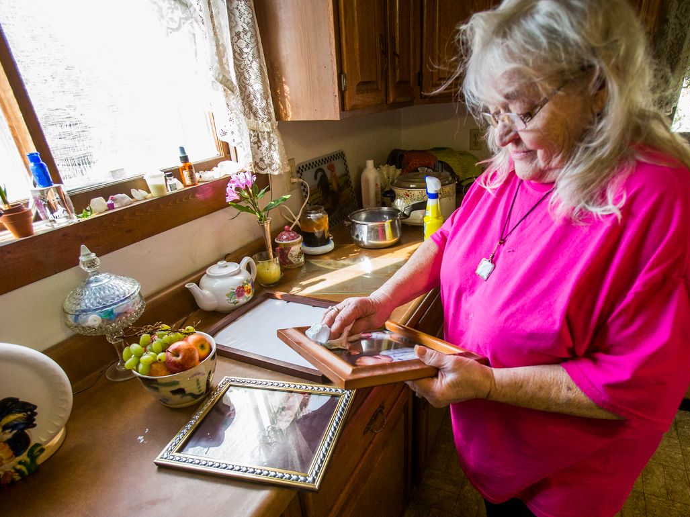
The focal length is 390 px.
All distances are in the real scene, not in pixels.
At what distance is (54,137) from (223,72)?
442 millimetres

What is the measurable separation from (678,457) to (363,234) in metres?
1.55

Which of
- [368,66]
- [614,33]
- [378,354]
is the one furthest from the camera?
[368,66]

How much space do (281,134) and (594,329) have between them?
1179 mm

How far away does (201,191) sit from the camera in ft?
3.69

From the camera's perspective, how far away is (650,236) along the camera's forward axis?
1.74 feet

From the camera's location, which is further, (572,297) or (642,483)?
(642,483)

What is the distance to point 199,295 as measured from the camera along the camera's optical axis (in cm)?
106

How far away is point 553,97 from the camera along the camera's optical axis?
1.89ft

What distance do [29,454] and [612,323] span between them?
36.8 inches

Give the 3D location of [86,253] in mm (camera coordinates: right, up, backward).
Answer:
(-550, 11, -828)

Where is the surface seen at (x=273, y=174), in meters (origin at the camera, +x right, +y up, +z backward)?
(-0.26, 0.30, -1.38)

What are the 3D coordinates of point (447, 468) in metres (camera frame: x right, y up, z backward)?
(0.41, -0.85, -1.55)

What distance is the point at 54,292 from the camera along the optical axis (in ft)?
2.78

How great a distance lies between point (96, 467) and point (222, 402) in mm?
215

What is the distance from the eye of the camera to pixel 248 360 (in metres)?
0.87

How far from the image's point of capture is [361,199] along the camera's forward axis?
1.96 metres

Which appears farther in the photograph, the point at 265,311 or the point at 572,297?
the point at 265,311

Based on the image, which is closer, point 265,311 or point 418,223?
point 265,311

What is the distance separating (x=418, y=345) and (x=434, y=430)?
3.10 feet

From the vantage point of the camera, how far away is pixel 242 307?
1.08m

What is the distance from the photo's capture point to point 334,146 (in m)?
1.76

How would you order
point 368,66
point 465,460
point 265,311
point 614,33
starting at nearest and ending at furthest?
point 614,33 < point 465,460 < point 265,311 < point 368,66
